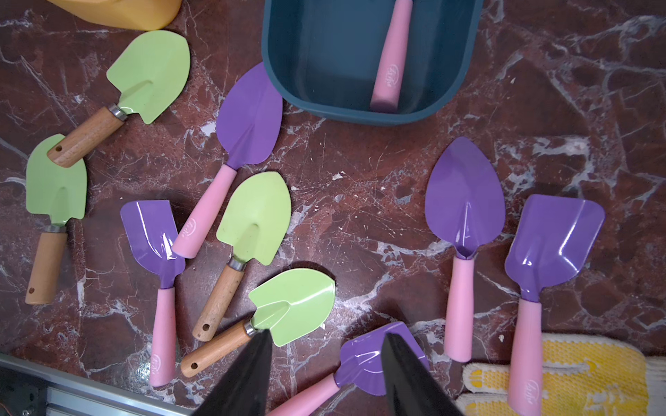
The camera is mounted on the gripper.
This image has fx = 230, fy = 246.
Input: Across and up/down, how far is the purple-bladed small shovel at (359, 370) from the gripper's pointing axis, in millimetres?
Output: Aligning the claw with the purple-bladed small shovel at (359, 370) in the gripper's own frame takes 38 mm to the right and 187 mm down.
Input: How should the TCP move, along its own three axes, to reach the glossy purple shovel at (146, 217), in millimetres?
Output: Measured from the fingertips in the gripper's frame, the glossy purple shovel at (146, 217) lies 207 mm to the left, 40 mm down and 172 mm forward.
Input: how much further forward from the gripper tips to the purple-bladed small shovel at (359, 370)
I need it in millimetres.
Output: About 101 mm.
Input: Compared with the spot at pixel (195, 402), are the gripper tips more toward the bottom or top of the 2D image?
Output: The gripper tips are closer to the top edge than the spot at pixel (195, 402).
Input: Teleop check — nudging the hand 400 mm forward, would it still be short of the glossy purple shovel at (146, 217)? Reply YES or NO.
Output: NO
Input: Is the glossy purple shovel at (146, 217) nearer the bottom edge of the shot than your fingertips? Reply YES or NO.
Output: NO.
